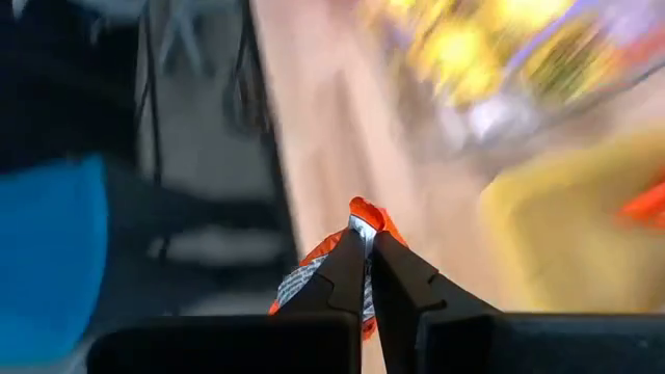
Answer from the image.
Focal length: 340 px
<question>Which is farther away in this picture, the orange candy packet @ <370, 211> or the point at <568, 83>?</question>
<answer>the point at <568, 83></answer>
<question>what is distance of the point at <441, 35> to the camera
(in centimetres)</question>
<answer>approx. 27.6 cm</answer>
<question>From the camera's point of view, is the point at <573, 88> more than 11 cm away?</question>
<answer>yes</answer>
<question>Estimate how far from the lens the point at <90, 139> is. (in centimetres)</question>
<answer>approx. 181.2 cm</answer>
